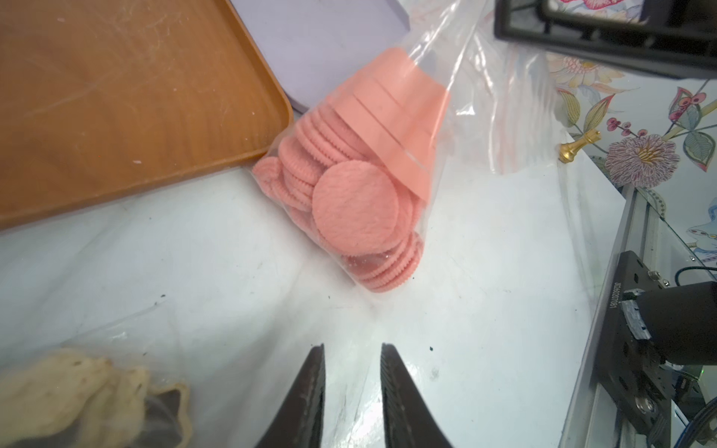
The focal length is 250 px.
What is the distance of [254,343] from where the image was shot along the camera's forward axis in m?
0.12

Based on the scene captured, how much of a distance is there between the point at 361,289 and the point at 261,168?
0.289ft

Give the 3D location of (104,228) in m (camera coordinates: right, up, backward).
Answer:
(-0.117, -0.005, -0.117)

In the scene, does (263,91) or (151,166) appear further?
(263,91)

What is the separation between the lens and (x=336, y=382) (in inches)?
5.14

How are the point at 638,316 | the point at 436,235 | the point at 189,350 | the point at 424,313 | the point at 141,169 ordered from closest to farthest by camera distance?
the point at 189,350 < the point at 141,169 < the point at 424,313 < the point at 436,235 < the point at 638,316

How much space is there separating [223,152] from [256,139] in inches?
0.89

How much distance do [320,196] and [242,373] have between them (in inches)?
3.34

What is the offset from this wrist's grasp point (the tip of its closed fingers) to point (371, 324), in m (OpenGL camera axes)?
(0.009, -0.009, -0.055)

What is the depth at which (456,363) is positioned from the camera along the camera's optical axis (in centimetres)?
16.3

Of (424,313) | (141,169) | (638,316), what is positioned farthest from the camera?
(638,316)

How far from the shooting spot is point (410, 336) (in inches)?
6.21

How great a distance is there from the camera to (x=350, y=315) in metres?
0.15

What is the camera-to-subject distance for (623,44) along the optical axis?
86 millimetres

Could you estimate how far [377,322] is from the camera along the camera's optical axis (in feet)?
0.50

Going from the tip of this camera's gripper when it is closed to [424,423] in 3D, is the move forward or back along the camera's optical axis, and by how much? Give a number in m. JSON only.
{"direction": "back", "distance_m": 0.034}

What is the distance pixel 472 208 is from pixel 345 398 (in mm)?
182

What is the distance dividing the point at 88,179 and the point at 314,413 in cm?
14.4

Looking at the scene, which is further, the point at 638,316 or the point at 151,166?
the point at 638,316

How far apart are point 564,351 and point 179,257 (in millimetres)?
287

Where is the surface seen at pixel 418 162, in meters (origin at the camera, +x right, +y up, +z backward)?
(0.028, 0.023, -0.110)

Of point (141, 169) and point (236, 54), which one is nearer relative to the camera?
point (141, 169)

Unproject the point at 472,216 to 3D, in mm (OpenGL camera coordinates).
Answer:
(107, 1, -230)

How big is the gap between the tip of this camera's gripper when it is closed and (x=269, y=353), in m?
0.05

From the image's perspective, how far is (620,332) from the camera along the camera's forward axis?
9.19 inches

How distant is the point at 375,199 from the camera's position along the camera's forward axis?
113 millimetres

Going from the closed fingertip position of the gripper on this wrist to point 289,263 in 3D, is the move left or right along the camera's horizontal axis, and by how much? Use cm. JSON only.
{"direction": "left", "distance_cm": 3.8}
